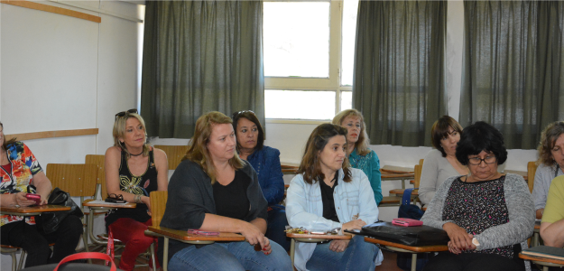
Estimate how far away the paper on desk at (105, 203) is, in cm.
328.3
